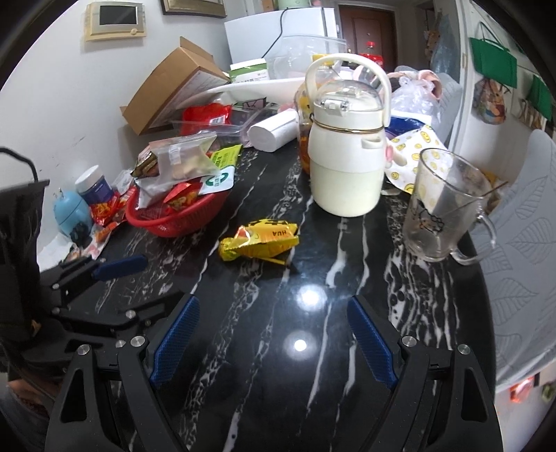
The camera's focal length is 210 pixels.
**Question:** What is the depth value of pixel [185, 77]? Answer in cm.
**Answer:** roughly 34 cm

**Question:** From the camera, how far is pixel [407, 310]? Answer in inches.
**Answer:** roughly 7 in

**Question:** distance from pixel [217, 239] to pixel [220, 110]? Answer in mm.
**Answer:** roughly 376 mm

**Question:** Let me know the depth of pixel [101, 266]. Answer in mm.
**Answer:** roughly 151 mm

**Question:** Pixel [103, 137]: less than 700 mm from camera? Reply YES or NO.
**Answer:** YES

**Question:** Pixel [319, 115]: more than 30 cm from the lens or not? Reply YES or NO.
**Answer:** NO

